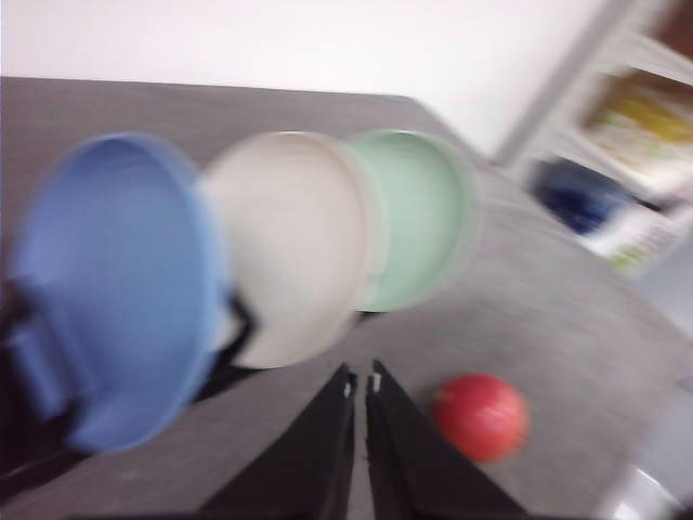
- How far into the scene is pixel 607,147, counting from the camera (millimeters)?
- 1611 millimeters
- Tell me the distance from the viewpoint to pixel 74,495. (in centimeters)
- 32.6 centimeters
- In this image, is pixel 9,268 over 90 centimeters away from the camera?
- no
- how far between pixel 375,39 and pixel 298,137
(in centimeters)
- 63.3 centimeters
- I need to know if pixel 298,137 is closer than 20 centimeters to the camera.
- no
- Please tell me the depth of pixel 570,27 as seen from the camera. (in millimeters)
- 1376 millimeters
